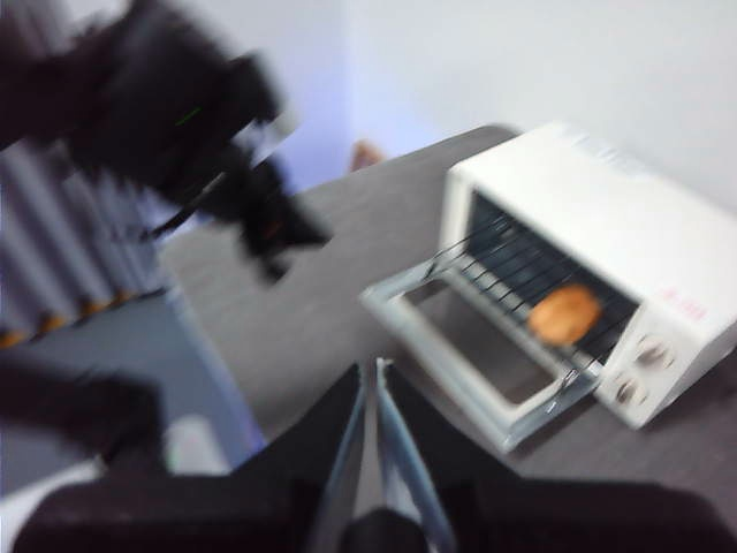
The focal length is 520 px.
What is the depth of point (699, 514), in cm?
5.5
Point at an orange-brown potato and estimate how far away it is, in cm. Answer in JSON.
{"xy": [567, 313], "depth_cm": 61.0}
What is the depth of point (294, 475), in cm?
7.7
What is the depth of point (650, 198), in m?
0.640
